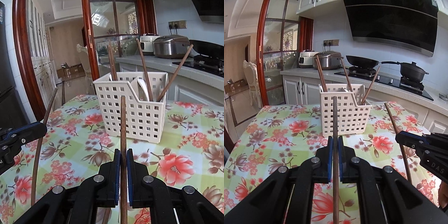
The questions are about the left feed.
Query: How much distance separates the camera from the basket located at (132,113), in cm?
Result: I'd say 27.8 centimeters.
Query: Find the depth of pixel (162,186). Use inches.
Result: I'd say 2.6 inches.
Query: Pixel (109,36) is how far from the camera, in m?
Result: Maybe 1.365 meters.
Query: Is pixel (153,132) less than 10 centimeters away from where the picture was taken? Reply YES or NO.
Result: NO
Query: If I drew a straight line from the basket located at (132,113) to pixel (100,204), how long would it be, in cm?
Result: I get 22.7 centimeters.
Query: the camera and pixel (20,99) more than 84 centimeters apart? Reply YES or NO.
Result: YES
